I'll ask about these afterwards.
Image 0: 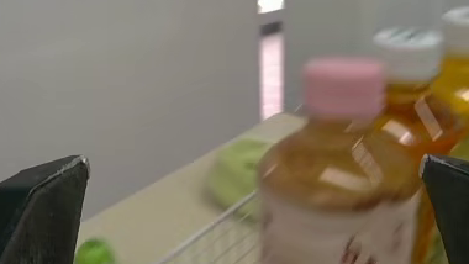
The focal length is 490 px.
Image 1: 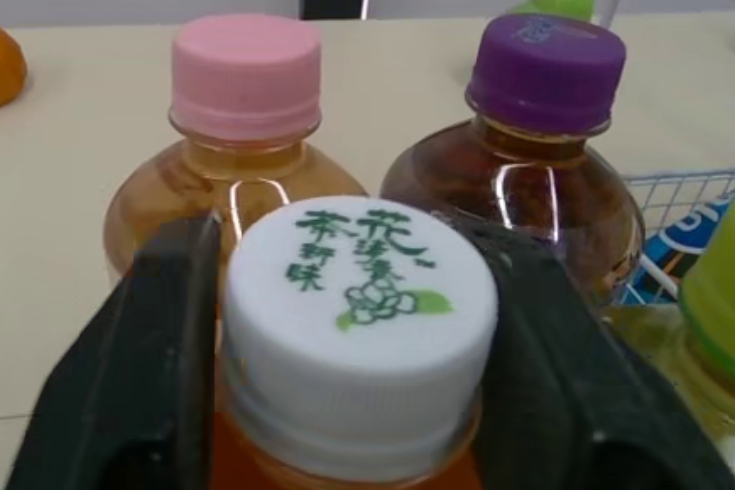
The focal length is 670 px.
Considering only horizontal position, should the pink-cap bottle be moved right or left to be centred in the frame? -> Right
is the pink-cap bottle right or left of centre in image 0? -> Right
